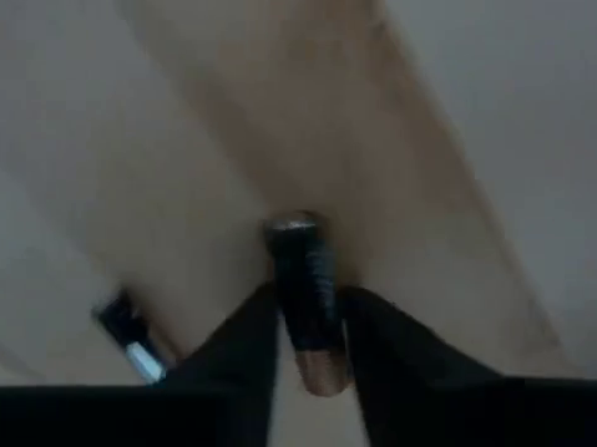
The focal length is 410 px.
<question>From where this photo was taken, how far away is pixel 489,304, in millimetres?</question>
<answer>104 millimetres</answer>
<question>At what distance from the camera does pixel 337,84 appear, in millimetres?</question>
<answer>83 millimetres</answer>
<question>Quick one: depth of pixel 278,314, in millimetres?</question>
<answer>92 millimetres</answer>
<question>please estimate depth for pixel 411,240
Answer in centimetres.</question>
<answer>9.6 centimetres</answer>
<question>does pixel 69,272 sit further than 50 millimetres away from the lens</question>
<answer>Yep</answer>
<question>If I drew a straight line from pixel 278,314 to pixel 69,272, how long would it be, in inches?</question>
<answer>2.1 inches</answer>
